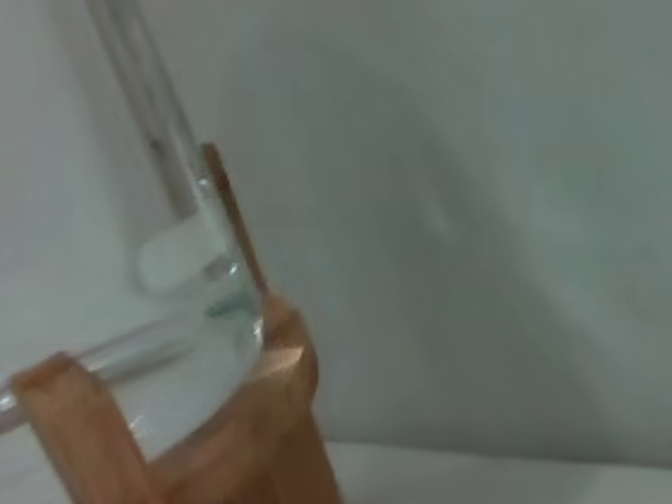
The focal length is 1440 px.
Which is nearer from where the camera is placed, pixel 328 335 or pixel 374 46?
pixel 374 46

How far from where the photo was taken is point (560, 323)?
472mm

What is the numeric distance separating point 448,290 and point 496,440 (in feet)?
0.205

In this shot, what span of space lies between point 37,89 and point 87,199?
28 mm

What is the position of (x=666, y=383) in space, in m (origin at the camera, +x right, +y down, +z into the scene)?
(0.106, 0.042, 0.456)

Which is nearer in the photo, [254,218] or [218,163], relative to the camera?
[218,163]

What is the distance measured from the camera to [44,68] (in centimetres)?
33.6

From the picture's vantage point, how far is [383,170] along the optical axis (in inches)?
19.21

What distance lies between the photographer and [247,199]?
536 mm

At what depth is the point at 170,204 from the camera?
36.9 cm

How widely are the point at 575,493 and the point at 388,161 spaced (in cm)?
12.7

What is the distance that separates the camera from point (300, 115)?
1.637ft

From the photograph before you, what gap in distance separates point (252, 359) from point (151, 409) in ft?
0.105

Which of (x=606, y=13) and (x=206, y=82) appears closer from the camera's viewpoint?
(x=606, y=13)

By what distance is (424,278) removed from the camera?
19.70 inches

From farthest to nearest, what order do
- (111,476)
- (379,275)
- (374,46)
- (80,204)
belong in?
(379,275), (374,46), (80,204), (111,476)

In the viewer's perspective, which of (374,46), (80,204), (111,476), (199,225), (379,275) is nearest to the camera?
(111,476)

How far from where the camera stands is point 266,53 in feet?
1.623

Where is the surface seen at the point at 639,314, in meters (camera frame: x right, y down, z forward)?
(0.095, 0.020, 0.449)

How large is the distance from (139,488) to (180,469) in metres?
0.032

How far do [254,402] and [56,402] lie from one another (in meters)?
0.071

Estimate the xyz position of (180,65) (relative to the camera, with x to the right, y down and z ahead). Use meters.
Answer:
(-0.054, -0.066, 0.523)

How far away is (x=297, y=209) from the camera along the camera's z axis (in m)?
0.523
